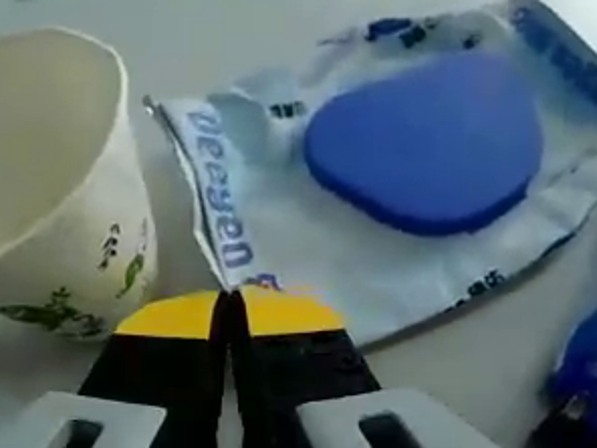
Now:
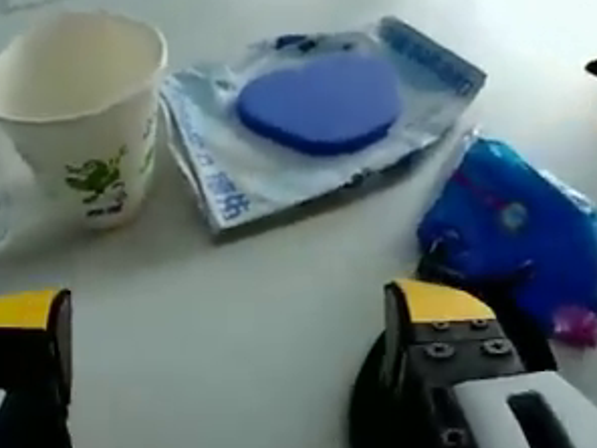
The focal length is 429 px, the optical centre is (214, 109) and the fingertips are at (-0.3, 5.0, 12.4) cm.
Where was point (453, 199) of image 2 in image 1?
out of view
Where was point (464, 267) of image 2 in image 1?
out of view
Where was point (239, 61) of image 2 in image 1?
[309, 68]
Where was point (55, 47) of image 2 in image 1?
out of view
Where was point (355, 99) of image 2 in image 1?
[480, 137]
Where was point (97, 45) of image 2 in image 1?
[44, 83]
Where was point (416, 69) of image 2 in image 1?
[562, 86]
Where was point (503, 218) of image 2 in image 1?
out of view
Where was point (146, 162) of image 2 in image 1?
[128, 280]
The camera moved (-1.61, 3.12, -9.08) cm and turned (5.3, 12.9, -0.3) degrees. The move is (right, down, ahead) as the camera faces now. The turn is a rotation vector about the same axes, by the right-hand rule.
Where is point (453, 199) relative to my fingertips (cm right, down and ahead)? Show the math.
Match in image 1: out of view, so can't triangulate
Estimated depth ≈ 18.4 cm
Right of the camera ≈ 11.7 cm
Down from the camera ≈ 4.4 cm
From the fingertips = (right, down, depth) − fingertips = (11.7, 4.4, 18.4) − (-0.3, 5.0, 12.4) = (12.0, -0.6, 6.0) cm
Is that point where the fingertips would close? no
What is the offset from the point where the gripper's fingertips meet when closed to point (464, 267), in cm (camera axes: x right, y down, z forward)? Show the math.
Match in image 1: out of view, so can't triangulate
Estimated depth ≈ 16.8 cm
Right of the camera ≈ 11.9 cm
Down from the camera ≈ 7.5 cm
From the fingertips = (right, down, depth) − fingertips = (11.9, 7.5, 16.8) − (-0.3, 5.0, 12.4) = (12.2, 2.5, 4.4) cm
Is that point where the fingertips would close? no
